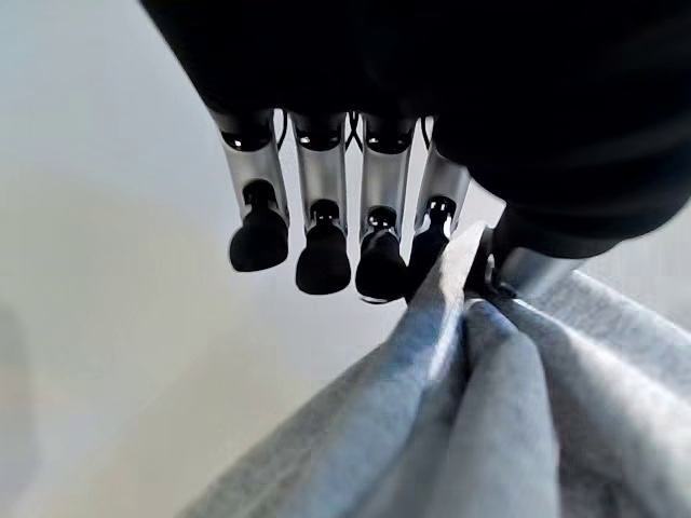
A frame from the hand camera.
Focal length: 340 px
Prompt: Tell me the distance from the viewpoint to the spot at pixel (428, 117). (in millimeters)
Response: 64 millimetres

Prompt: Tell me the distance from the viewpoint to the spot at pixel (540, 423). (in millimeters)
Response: 68 millimetres

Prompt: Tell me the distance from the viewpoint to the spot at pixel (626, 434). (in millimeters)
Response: 77 millimetres

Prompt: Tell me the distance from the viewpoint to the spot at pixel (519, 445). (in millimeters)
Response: 63 millimetres

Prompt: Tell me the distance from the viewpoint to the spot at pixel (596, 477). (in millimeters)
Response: 76 millimetres

